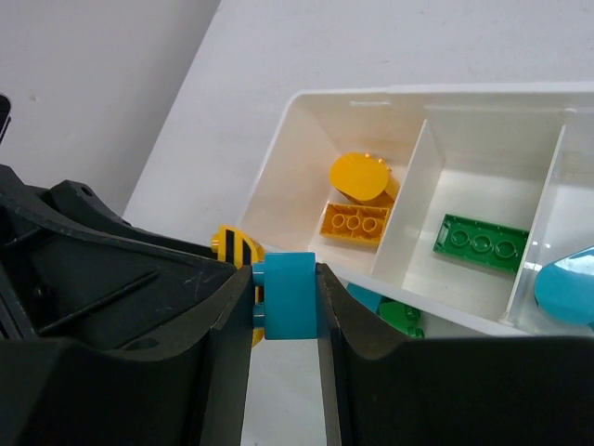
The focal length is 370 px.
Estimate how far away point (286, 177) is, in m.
0.33
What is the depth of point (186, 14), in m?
0.69
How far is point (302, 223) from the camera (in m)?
0.36
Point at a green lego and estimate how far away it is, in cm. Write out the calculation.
Pixel: (489, 245)
Opposite edges: (475, 263), (485, 222)
Span in pixels = √((485 − 475)² + (263 − 222)²) = 42 px
Real span ≈ 3.1 cm
Distance from the camera = focal length × real span / span in pixels = 370 × 3.1 / 42 = 27.3 cm
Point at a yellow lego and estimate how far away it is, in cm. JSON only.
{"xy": [351, 223], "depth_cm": 33.1}
